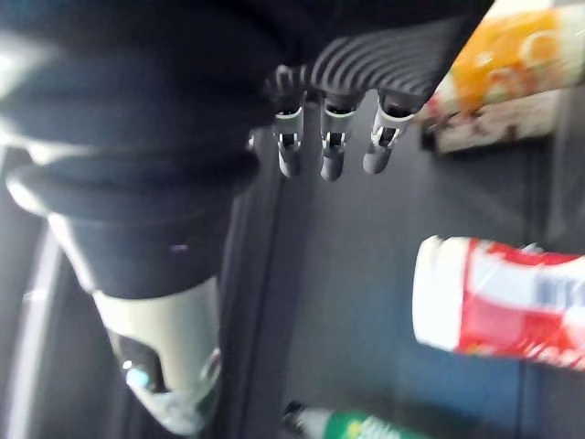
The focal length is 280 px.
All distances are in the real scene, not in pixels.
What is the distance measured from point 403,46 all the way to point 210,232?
0.061 metres

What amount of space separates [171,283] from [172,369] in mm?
29

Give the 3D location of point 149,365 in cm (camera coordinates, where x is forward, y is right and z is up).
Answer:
(7.7, -3.8, -3.8)

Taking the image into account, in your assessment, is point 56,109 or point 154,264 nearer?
point 56,109

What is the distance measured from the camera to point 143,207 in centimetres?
5.5

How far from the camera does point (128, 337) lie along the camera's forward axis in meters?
0.074

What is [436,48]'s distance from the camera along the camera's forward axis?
62 millimetres

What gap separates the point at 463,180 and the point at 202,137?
0.324 metres

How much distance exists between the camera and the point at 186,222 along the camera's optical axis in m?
0.062

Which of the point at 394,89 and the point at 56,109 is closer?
the point at 56,109

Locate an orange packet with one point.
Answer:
(512,55)

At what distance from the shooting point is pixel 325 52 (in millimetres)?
61

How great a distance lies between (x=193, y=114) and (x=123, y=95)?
0.42 inches

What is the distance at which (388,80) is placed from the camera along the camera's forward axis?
74 millimetres

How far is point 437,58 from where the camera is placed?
6.6cm

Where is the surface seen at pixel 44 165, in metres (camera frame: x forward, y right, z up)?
(0.051, -0.045, 0.012)

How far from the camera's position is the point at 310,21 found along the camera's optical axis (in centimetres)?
5.0
